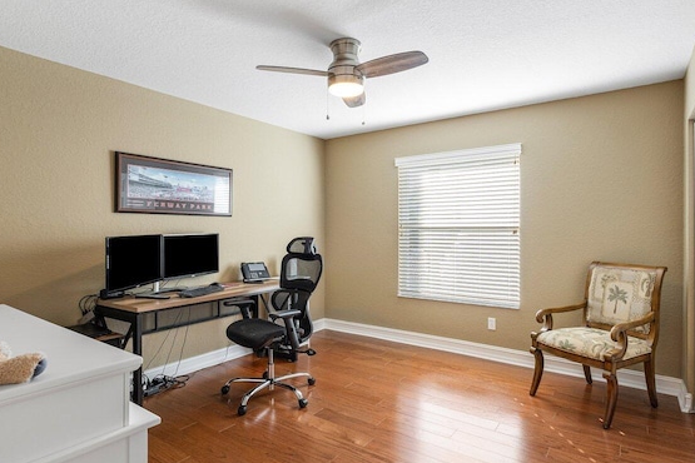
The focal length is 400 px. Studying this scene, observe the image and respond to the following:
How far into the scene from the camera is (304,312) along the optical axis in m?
3.21

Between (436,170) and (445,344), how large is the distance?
1.90 m

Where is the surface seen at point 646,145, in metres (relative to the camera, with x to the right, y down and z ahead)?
(2.46, -0.71, 3.26)

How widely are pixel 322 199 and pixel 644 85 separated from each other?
11.5 feet

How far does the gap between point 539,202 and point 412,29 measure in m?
2.19

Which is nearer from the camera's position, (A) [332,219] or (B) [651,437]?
(B) [651,437]

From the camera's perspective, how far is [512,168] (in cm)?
392

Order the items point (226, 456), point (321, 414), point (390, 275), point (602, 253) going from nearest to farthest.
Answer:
point (226, 456) < point (321, 414) < point (602, 253) < point (390, 275)

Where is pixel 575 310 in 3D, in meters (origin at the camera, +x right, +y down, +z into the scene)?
(2.02, 0.70, 3.51)

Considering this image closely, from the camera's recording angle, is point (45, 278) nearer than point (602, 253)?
Yes

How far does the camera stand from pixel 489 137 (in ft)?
13.3

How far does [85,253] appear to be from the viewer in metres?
3.07

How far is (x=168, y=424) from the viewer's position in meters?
2.69

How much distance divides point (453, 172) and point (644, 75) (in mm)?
1770

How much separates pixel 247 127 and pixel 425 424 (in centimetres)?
331

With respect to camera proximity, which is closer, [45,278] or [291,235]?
[45,278]

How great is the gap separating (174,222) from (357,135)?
2446mm

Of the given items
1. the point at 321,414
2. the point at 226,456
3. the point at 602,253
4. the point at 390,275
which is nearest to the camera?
the point at 226,456

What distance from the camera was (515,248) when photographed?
3.92 m

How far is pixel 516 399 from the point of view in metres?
3.07

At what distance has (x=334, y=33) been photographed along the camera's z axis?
8.05 ft

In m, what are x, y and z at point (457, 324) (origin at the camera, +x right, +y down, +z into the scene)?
(1.18, 0.99, 4.24)

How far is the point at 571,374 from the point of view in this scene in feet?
11.6
